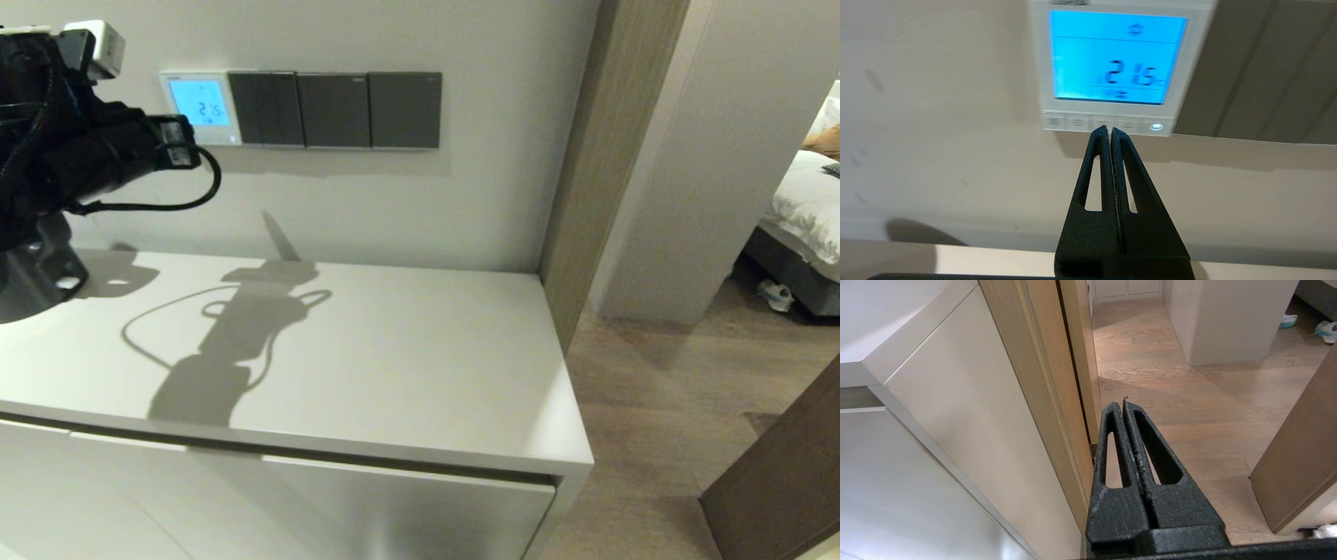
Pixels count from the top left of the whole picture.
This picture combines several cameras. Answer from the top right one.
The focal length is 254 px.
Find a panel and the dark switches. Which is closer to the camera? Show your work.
Panel: at (1112, 58), depth ≈ 13.5 cm
Dark switches: at (1128, 125), depth ≈ 16.5 cm
Compare the depths: 13.5 < 16.5
Answer: panel
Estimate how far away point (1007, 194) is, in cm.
26.1
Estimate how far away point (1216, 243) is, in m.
0.310
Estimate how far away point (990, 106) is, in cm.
18.3
